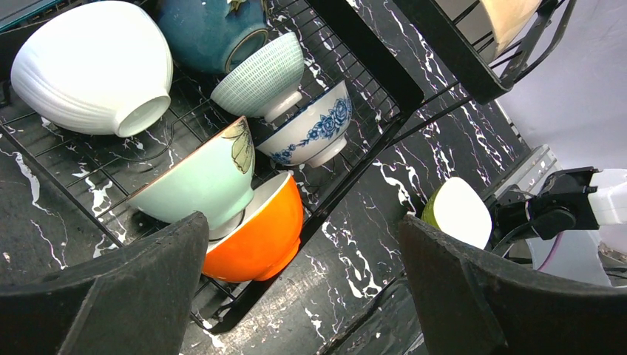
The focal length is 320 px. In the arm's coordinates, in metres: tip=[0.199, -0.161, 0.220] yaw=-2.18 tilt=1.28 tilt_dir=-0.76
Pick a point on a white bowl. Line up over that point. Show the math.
White bowl: at (307, 140)
Where the gripper would land: (240, 249)
Offset right in the image ~ 0.058 m
Offset up in the image ~ 0.106 m
Image right, in the arm's axes = (cos(yaw), sin(yaw)) = (cos(-2.18), sin(-2.18)) = (-0.572, -0.820)
Image up, in the arm's axes = (-sin(yaw), cos(yaw)) = (0.820, -0.572)
Move = offset right * image right + offset up * image up = 0.058 * (-0.572, -0.820) + 0.106 * (0.820, -0.572) = (0.054, -0.108) m
Target = tip + move = (0.199, -0.161) + (0.054, -0.108) = (0.253, -0.269) m
Length of the move = sqrt(0.054**2 + (-0.108)**2) = 0.121 m
Lined up already (within 0.02 m)? 0.121 >= 0.02, so no
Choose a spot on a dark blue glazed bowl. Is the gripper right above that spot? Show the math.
Dark blue glazed bowl: at (214, 31)
Where the gripper would land: (240, 249)
Offset right in the image ~ -0.040 m
Offset up in the image ~ 0.193 m
Image right, in the arm's axes = (cos(yaw), sin(yaw)) = (cos(-2.18), sin(-2.18)) = (-0.572, -0.820)
Image up, in the arm's axes = (-sin(yaw), cos(yaw)) = (0.820, -0.572)
Move = offset right * image right + offset up * image up = -0.040 * (-0.572, -0.820) + 0.193 * (0.820, -0.572) = (0.181, -0.078) m
Target = tip + move = (0.199, -0.161) + (0.181, -0.078) = (0.380, -0.239) m
Length of the move = sqrt(0.181**2 + (-0.078)**2) = 0.197 m
Lined up (within 0.02 m)? 0.197 >= 0.02, so no
